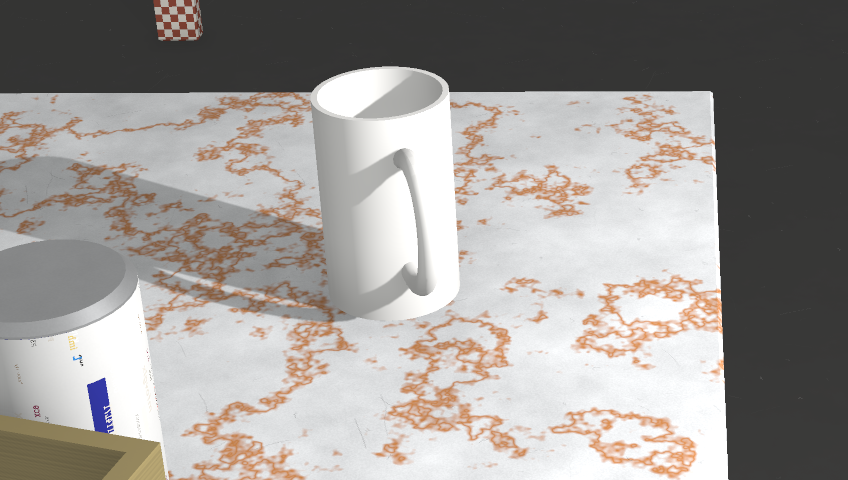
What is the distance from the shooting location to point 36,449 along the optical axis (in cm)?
63.9

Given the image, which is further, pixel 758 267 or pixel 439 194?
pixel 758 267

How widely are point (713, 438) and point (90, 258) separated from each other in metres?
0.272

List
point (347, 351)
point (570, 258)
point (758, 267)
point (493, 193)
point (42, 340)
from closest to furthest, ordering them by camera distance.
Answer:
point (42, 340), point (347, 351), point (570, 258), point (493, 193), point (758, 267)

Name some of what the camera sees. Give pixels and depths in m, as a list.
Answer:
- mug (387, 191): 0.812 m

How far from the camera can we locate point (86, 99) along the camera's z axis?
1118 mm

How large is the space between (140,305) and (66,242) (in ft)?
0.150

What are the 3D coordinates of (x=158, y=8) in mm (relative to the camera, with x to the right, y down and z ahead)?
(-448, -391, 2934)

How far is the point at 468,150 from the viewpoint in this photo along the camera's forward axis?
1.014 metres

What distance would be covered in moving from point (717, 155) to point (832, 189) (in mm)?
184

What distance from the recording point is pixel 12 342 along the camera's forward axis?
0.640m

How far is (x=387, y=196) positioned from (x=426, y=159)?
25mm

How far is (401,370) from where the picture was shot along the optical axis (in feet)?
2.637

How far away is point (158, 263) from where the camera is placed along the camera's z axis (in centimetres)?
91.2

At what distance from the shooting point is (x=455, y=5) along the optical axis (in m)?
3.036

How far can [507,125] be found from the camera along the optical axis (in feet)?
3.421

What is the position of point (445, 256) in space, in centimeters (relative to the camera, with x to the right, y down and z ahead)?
(1.0, 0.8, 84.4)

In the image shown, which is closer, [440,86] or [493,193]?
[440,86]
